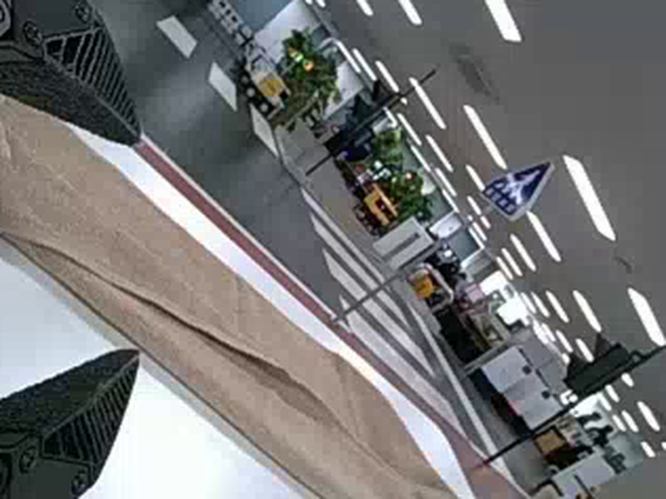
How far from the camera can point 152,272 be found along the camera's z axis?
1.146ft

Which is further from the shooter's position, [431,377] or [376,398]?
[431,377]

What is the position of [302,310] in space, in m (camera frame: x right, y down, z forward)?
(-0.044, 0.087, 0.650)

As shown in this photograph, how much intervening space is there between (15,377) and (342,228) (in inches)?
288.19

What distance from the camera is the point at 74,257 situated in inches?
11.50

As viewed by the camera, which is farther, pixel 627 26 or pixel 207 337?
pixel 627 26

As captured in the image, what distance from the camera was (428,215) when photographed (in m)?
8.52

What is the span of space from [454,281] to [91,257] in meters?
8.82

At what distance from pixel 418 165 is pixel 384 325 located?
13.964ft

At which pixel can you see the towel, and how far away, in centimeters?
(173,302), 34.9 centimeters

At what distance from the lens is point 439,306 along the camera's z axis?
8.71 meters

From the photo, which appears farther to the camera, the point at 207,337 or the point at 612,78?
the point at 612,78

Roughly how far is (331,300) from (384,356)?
83.6 centimetres

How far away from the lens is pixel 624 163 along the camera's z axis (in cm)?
395.4

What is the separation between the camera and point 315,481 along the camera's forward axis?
370mm

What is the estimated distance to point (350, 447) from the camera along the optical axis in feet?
1.46

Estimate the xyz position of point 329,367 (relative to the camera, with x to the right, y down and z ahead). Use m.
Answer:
(-0.005, 0.148, 0.575)

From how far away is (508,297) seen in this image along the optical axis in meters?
8.54
